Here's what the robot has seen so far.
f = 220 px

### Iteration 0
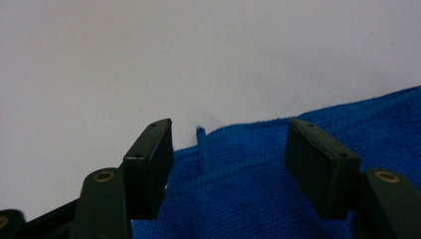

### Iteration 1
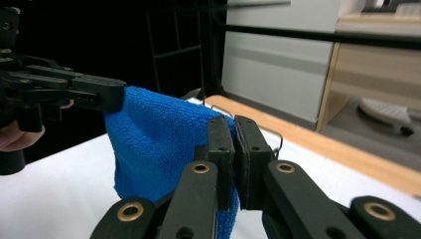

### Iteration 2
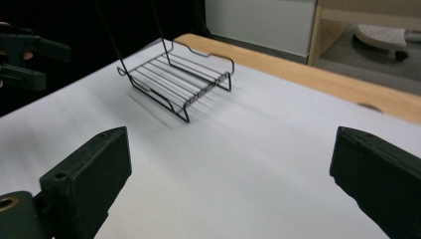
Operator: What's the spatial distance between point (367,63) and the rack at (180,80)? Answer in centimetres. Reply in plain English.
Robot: Close to 149.2 cm.
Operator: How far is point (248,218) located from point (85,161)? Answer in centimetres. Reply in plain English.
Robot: Somewhere around 21.5 cm.
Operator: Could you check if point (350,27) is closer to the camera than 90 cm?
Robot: No
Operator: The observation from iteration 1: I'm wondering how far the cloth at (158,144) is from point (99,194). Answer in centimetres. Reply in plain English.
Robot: The distance is about 26.9 cm.
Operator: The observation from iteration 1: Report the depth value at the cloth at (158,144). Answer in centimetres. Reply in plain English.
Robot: It's about 16.4 cm away.
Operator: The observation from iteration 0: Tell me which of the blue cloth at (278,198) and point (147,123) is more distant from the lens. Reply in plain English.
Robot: Probably point (147,123).
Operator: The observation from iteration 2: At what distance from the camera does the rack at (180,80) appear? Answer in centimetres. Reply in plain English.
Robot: Depth: 46.4 cm.
